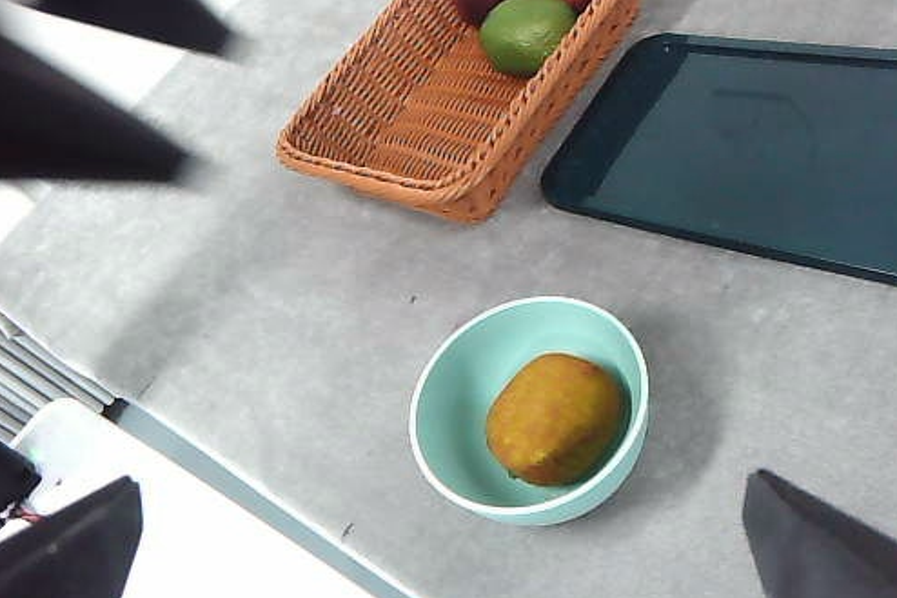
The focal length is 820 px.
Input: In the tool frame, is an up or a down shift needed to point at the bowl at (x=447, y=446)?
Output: down
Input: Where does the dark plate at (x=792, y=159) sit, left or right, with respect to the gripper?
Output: right
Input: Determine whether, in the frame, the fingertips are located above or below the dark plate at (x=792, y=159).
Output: below
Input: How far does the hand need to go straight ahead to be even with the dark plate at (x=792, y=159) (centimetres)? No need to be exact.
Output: 38 cm
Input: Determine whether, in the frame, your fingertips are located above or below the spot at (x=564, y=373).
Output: below
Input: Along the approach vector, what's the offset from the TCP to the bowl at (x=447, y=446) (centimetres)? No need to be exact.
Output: 26 cm
